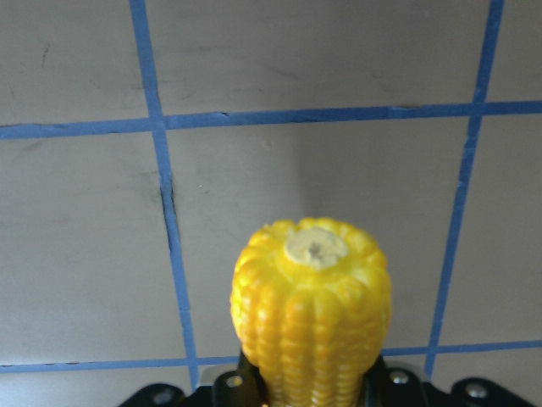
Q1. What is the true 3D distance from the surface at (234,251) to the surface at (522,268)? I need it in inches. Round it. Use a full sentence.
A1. Between the surface at (234,251) and the surface at (522,268), the distance is 10in.

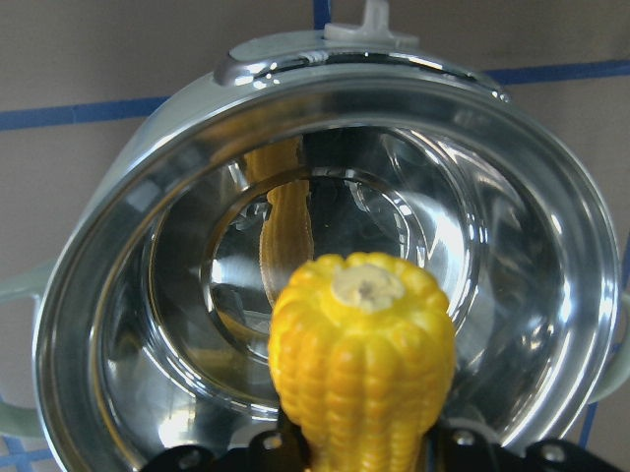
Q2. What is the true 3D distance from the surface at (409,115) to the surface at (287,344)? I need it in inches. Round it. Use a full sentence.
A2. Between the surface at (409,115) and the surface at (287,344), the distance is 4in.

